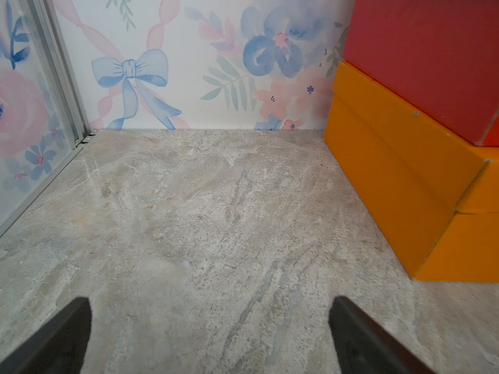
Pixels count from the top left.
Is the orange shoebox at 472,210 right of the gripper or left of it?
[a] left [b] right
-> [b]
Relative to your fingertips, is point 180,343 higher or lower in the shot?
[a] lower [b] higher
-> [a]
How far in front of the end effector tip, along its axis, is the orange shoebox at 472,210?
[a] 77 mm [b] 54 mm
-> [a]
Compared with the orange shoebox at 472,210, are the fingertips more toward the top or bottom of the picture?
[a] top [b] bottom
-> [b]
